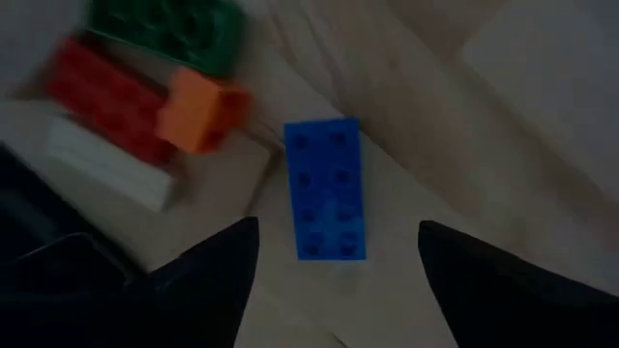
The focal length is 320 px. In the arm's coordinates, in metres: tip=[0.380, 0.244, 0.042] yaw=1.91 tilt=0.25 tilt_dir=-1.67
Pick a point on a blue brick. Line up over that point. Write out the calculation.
Blue brick: at (325, 188)
Spot straight below the gripper: (353, 198)
Offset right in the image ≈ -0.013 m
Offset up in the image ≈ 0.003 m
Image right, in the arm's axes = (cos(yaw), sin(yaw)) = (cos(1.91), sin(1.91)) = (-0.333, 0.943)
Image up, in the arm's axes = (-sin(yaw), cos(yaw)) = (-0.943, -0.333)
Move = offset right × image right + offset up × image up = -0.013 × (-0.333, 0.943) + 0.003 × (-0.943, -0.333) = (0.002, -0.013) m
New position = tip + move = (0.380, 0.244) + (0.002, -0.013) = (0.382, 0.231) m
Distance to move = √(0.002² + (-0.013)²) = 0.013 m
Already lined up (within 0.02 m)? 0.013 < 0.02, so yes
